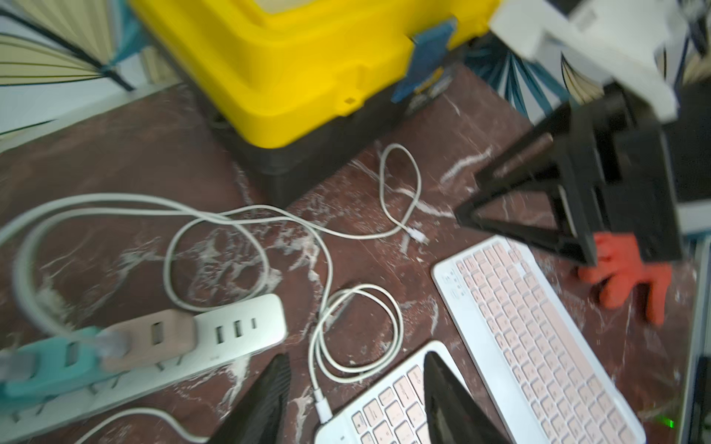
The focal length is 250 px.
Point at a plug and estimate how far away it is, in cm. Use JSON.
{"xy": [161, 333], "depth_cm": 16.2}
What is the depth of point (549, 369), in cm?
28.0
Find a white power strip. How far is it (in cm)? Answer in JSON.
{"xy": [240, 329], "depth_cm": 21.2}
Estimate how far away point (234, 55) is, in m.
0.135
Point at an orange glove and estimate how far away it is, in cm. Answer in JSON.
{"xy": [620, 265], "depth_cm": 34.6}
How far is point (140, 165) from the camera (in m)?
0.272
